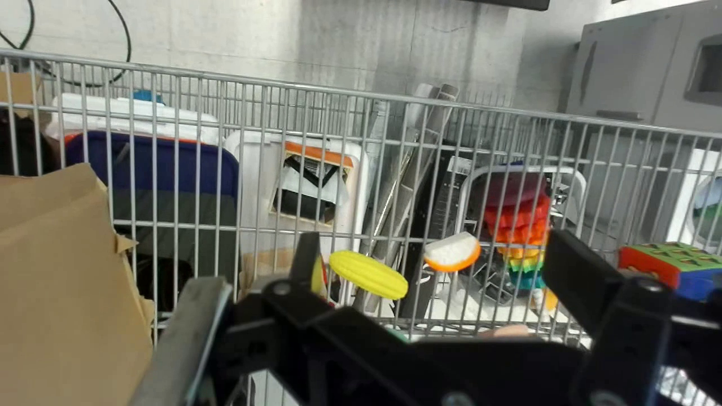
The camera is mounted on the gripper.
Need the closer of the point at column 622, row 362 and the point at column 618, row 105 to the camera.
point at column 622, row 362
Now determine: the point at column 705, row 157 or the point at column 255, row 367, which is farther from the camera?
point at column 705, row 157
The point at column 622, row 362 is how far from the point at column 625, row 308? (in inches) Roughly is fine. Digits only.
1
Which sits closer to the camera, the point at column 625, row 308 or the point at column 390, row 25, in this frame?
point at column 625, row 308
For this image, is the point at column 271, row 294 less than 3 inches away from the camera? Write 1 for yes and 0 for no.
0
